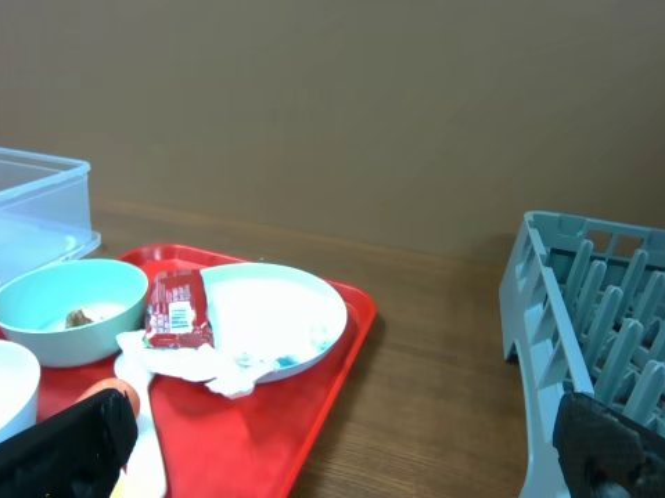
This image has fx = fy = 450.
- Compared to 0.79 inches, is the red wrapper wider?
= Yes.
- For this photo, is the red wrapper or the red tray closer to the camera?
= red tray
